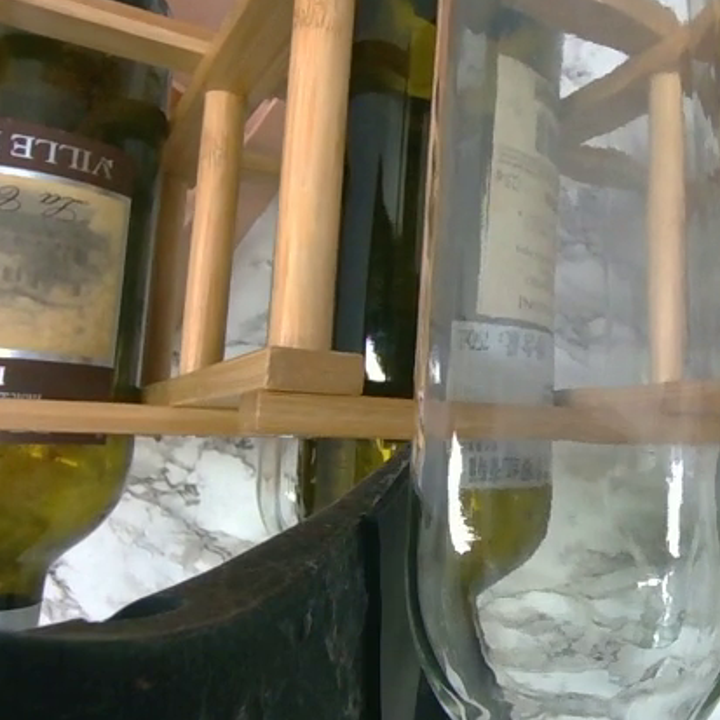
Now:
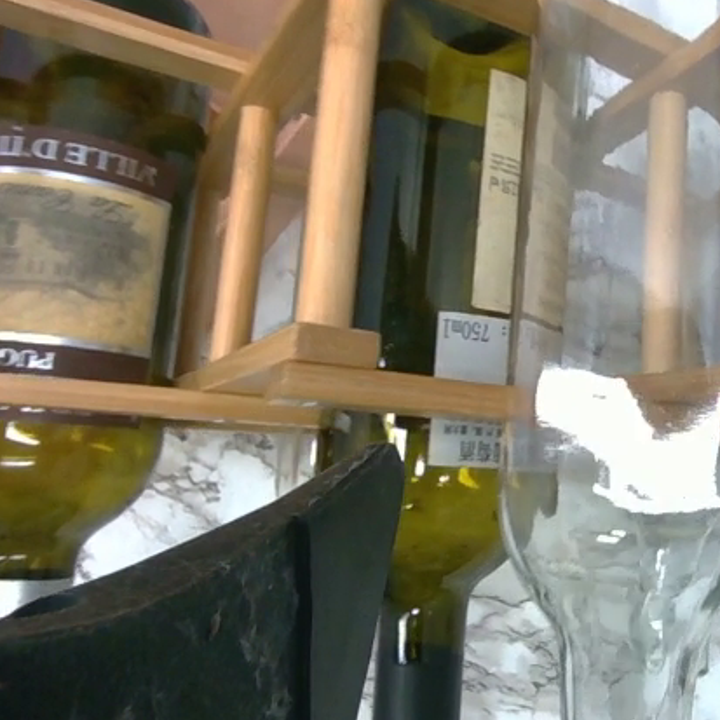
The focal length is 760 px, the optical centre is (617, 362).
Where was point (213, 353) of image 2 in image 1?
[183, 362]
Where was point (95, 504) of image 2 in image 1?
[60, 525]
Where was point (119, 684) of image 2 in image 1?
on the gripper
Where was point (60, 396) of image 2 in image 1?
[14, 418]
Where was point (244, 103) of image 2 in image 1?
[208, 88]
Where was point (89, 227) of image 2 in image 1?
[40, 227]
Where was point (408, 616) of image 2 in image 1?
hidden
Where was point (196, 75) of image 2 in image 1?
[152, 57]
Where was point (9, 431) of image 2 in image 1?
out of view
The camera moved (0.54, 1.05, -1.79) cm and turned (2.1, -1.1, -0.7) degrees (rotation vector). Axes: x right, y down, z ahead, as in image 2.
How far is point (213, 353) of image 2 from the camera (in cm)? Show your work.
Same point in image 1: (183, 362)
Lens distortion: small
With the camera's turn undone = (183, 362) rotated by (-2.1, 1.1, 0.7) degrees = (202, 385)
Shift in y = 385 - 353 = 32 px
Pixels from centre = 385 - 362 = 23 px
Depth = (focal length * move down - pixels from centre * move ahead) / shift = (760 * 1.05 - 23 * (-1.79)) / 32 = (798 - (-41.17)) / 32 = 839.17 / 32 = 26.2 cm
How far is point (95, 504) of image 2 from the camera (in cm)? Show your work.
Same point in image 1: (60, 525)
Lens distortion: too large to triangulate
Depth ≈ 26.5 cm
